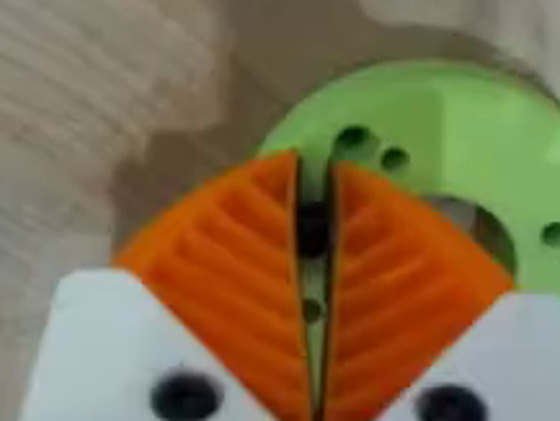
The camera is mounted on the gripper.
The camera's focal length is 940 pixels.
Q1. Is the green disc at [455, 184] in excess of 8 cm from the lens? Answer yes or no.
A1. Yes

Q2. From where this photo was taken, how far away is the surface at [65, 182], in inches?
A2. I'd estimate 8.6 in.

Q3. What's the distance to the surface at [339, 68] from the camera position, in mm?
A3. Somewhere near 210 mm.

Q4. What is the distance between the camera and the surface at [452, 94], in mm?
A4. Somewhere near 193 mm.

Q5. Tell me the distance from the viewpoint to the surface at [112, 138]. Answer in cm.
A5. Depth: 21.4 cm.

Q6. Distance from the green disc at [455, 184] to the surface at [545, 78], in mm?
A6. approx 38 mm

